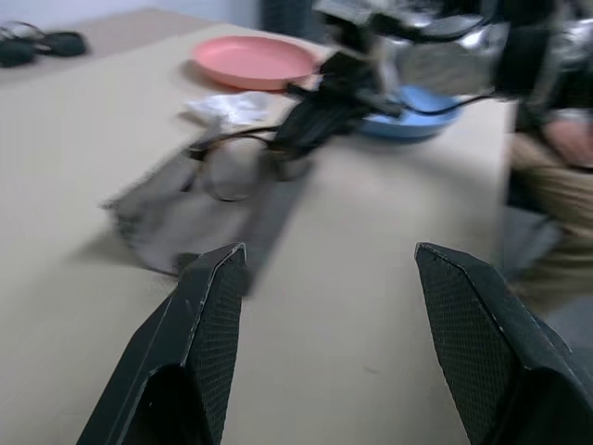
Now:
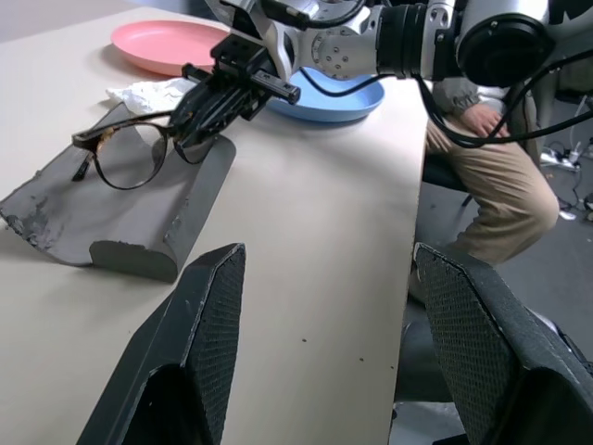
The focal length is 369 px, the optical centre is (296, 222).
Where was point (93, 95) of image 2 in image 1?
[171, 107]
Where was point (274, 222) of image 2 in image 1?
[360, 238]
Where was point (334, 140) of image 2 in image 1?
[417, 155]
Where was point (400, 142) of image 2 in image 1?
[487, 158]
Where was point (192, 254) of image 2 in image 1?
[277, 268]
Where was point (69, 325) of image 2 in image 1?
hidden
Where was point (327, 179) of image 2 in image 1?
[412, 195]
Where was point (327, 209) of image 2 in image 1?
[415, 228]
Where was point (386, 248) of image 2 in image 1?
hidden
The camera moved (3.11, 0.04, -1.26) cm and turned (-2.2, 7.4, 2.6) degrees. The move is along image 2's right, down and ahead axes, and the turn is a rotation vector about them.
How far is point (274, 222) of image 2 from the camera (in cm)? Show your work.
Match in image 1: (360, 238)
Lens distortion: small
Without the rotation = (360, 238) rotated by (2.2, -7.4, -2.6) degrees = (312, 222)
Parallax in x = 312 - 274 = 38 px
Pixels from centre = 312 - 296 = 16 px
Depth = (focal length * move right - pixels from centre * move ahead) / parallax = (369 * 3.11 - 16 * (-1.26)) / 38 = (1147.59 - (-20.16)) / 38 = 1167.75 / 38 = 30.7 cm
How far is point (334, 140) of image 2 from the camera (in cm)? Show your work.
Match in image 1: (417, 155)
Lens distortion: small
Without the rotation = (417, 155) rotated by (2.2, -7.4, -2.6) degrees = (363, 138)
Parallax in x = 363 - 334 = 29 px
Pixels from centre = 363 - 296 = 67 px
Depth = (focal length * move right - pixels from centre * move ahead) / parallax = (369 * 3.11 - 67 * (-1.26)) / 29 = (1147.59 - (-84.42)) / 29 = 1232.01 / 29 = 42.5 cm
